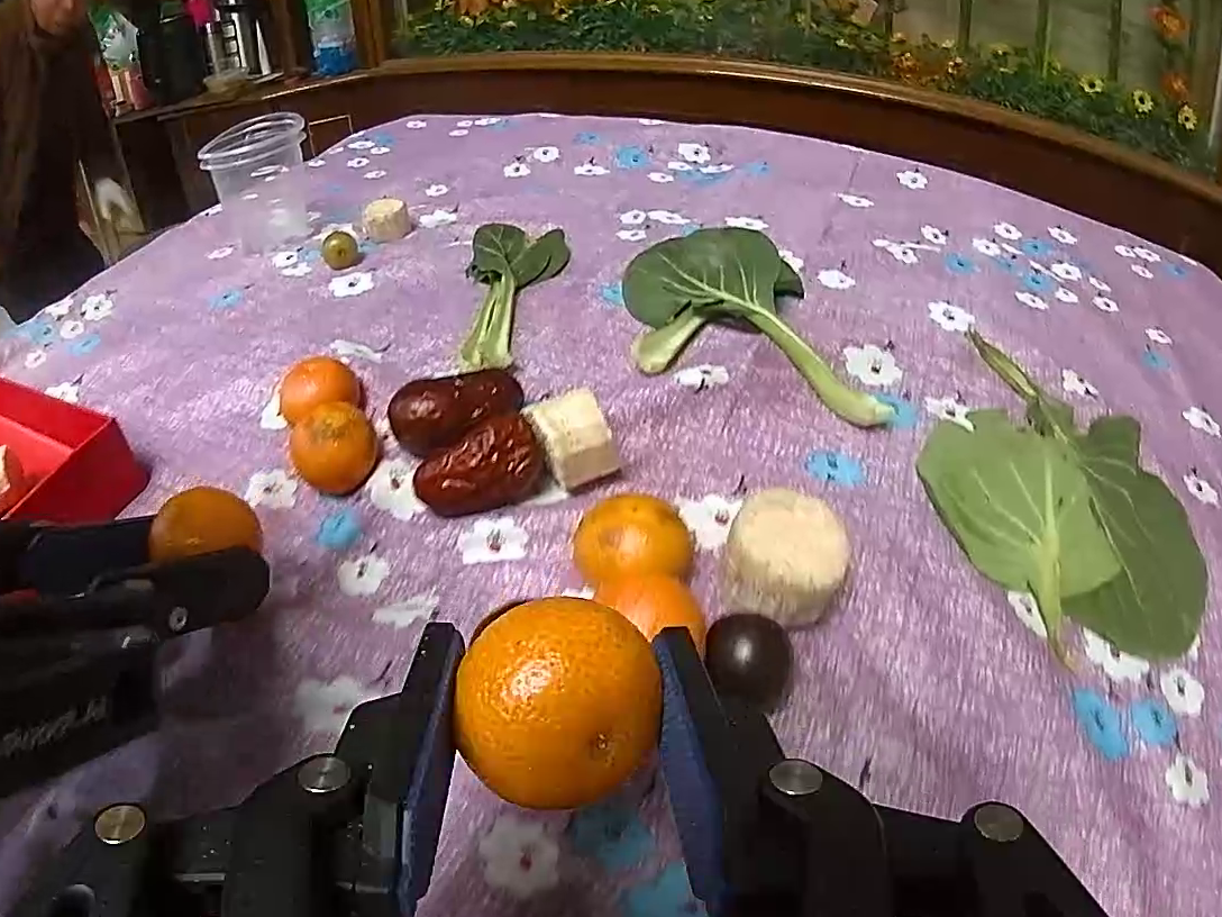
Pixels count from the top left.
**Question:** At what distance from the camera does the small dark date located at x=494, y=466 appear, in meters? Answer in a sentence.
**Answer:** From the viewpoint of this photo, the small dark date located at x=494, y=466 is 0.220 m away.

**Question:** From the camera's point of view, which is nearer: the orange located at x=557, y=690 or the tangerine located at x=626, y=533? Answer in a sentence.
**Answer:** Comparing how far the orange located at x=557, y=690 and the tangerine located at x=626, y=533 are from the camera, the nearer is the orange.

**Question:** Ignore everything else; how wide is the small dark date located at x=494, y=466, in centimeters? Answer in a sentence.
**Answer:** The width across the small dark date located at x=494, y=466 works out to 2.6 cm.

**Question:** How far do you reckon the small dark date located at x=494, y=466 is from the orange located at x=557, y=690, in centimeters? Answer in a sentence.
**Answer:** The distance separating the small dark date located at x=494, y=466 and the orange located at x=557, y=690 is roughly 12.8 cm.

